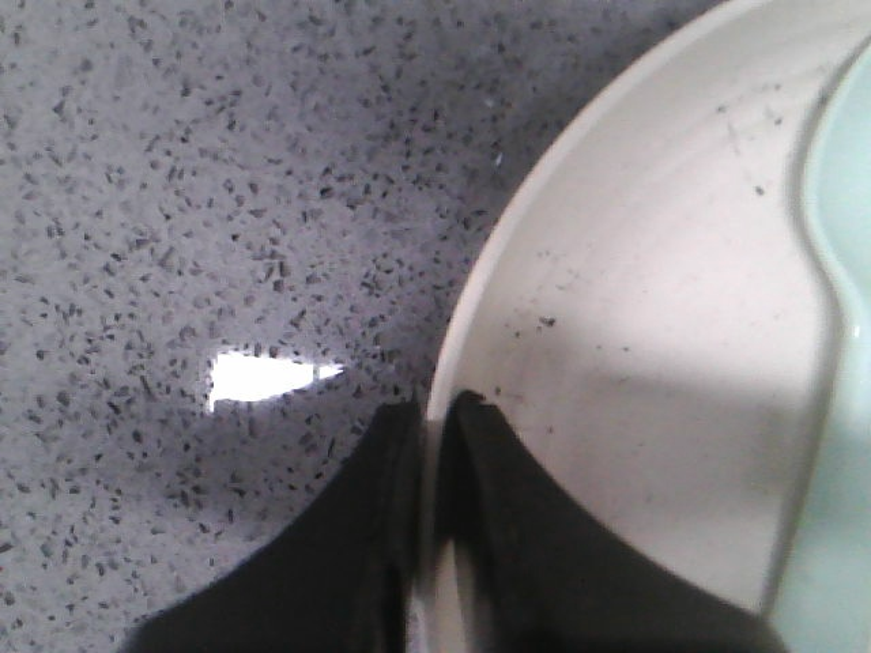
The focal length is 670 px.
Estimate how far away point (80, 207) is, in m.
0.14
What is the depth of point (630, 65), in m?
0.13
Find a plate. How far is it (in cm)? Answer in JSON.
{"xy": [645, 320], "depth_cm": 14.0}
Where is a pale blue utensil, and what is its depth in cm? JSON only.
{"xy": [821, 612], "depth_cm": 14.3}
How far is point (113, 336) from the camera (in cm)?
14.1
